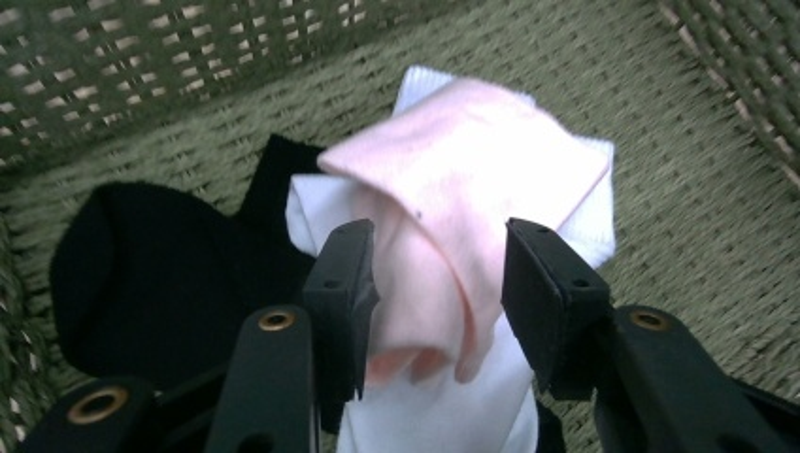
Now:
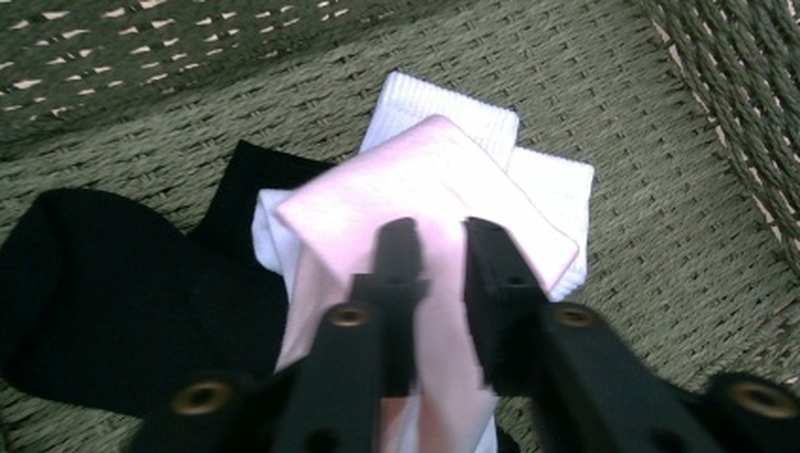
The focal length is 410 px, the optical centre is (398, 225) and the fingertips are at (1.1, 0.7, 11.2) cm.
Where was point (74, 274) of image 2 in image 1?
[126, 262]
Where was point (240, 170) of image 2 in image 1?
[272, 162]
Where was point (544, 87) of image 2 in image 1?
[557, 74]
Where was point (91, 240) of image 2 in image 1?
[140, 229]
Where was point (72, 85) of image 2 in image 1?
[122, 94]
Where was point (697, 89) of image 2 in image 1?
[711, 66]
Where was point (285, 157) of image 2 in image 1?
[314, 150]
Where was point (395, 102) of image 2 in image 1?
[414, 93]
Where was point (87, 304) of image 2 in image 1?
[138, 290]
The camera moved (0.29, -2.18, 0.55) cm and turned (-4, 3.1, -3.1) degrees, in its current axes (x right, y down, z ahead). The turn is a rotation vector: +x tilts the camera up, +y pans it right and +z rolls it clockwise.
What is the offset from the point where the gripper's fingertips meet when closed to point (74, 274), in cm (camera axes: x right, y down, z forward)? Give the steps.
Same point in image 1: (126, 262)
Lens distortion: small
Without the rotation = (126, 262) rotated by (4, -3.1, 3.1) degrees = (93, 218)
Shift in y = 218 - 274 = -56 px
Pixels from centre = 218 - 225 = -7 px
Depth = (focal length * move down - pixels from centre * move ahead) / shift = (410 * (-2.18) - (-7) * 0.55) / (-56) = (-893.8 - (-3.85)) / (-56) = -889.95 / (-56) = 15.9 cm
Right of the camera = (x - centre x) * depth / focal length = (74 - 398) * 15.9 / 410 = -12.6 cm
Down from the camera = (y - centre y) * depth / focal length = (274 - 225) * 15.9 / 410 = 1.9 cm
Offset = (right, down, depth) - fingertips = (-12.6, 1.9, 15.9) - (1.1, 0.7, 11.2) = (-13.7, 1.2, 4.7) cm
Is that point where the fingertips would close? no
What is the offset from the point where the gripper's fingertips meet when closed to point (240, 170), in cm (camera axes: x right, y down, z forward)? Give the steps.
Same point in image 1: (272, 162)
Lens distortion: small
Without the rotation = (272, 162) rotated by (4, -3.1, 3.1) degrees = (250, 123)
Shift in y = 123 - 170 = -47 px
Pixels from centre = 123 - 225 = -102 px
Depth = (focal length * move down - pixels from centre * move ahead) / shift = (410 * (-2.18) - (-102) * 0.55) / (-47) = (-893.8 - (-56.1)) / (-47) = -837.7 / (-47) = 17.8 cm
Right of the camera = (x - centre x) * depth / focal length = (240 - 398) * 17.8 / 410 = -6.9 cm
Down from the camera = (y - centre y) * depth / focal length = (170 - 225) * 17.8 / 410 = -2.4 cm
Offset = (right, down, depth) - fingertips = (-6.9, -2.4, 17.8) - (1.1, 0.7, 11.2) = (-8.0, -3.1, 6.6) cm
Is that point where the fingertips would close? no
